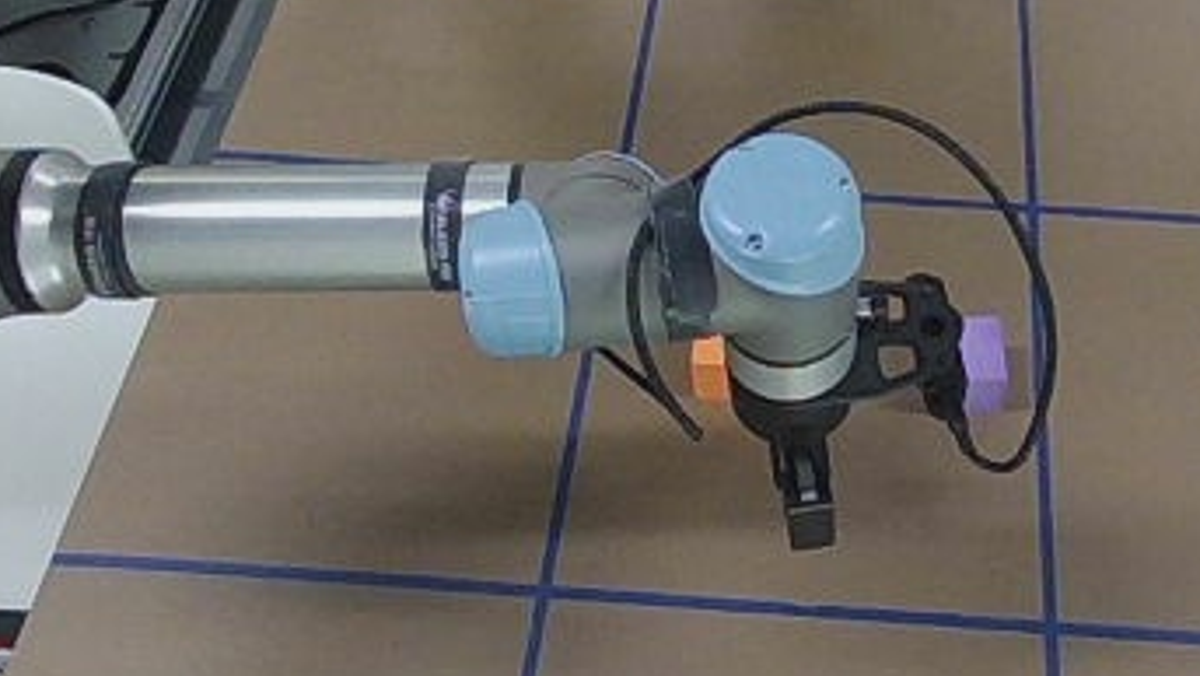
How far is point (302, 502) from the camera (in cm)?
106.0
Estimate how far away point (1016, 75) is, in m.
1.33
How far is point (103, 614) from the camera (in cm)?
100.6
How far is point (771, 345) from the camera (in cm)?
65.5
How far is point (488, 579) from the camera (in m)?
1.02
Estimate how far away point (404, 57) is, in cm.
134.6
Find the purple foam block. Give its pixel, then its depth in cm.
(988, 390), 108.1 cm
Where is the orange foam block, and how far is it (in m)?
(711, 387), 1.099 m
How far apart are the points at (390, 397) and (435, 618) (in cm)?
20.4
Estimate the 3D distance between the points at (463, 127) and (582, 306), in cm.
72.7
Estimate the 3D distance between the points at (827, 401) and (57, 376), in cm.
126.0
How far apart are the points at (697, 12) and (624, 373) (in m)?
0.44
